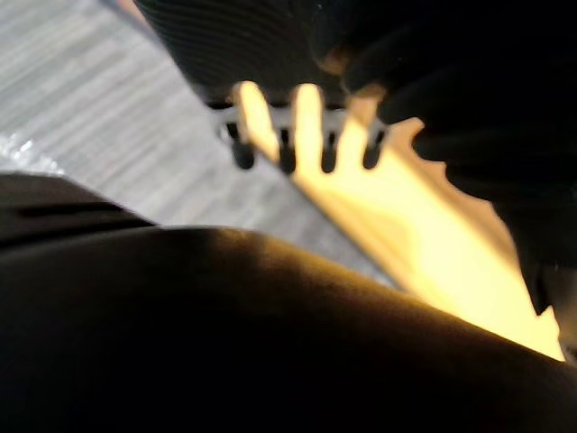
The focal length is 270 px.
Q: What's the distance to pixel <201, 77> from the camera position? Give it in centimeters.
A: ~9.8 cm
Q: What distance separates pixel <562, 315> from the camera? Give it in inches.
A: ~5.1 in
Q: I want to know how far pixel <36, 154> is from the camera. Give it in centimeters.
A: ~57.6 cm
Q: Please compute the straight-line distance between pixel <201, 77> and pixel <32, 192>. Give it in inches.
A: ~3.1 in
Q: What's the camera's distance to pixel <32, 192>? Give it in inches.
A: ~4.1 in
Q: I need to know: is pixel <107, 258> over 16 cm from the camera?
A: no
